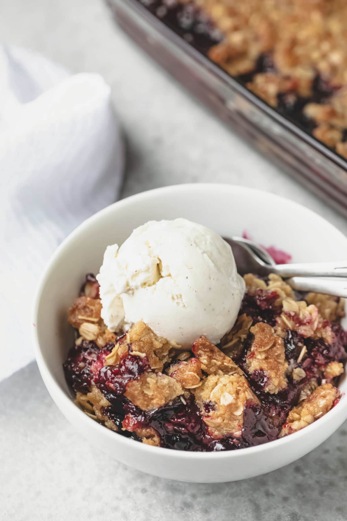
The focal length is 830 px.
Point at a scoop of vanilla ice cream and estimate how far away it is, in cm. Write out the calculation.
Location: (171, 282)
Endpoints: (99, 273), (243, 291)
Size in pixels = √((243 - 99)² + (291 - 273)²) = 145 px
Physical size ≈ 6.1 cm
Depth = focal length · physical size / size in pixels = 830 · 6.1 / 145 = 34.9 cm
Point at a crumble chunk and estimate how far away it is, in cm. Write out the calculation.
Location: (267, 357)
Endpoints: (259, 322), (276, 393)
Size in pixels = √((276 - 259)² + (393 - 322)²) = 73 px
Physical size ≈ 3.1 cm
Depth = focal length · physical size / size in pixels = 830 · 3.1 / 73 = 35.2 cm
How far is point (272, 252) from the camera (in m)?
0.403
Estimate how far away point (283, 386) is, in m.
0.340
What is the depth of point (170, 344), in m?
0.349
